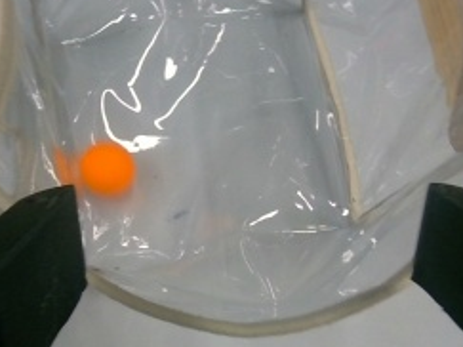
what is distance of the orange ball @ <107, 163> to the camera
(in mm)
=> 294 mm
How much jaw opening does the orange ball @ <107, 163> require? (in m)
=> 0.04 m
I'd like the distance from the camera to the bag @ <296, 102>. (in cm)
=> 35 cm
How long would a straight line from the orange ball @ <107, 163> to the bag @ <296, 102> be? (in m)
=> 0.17 m
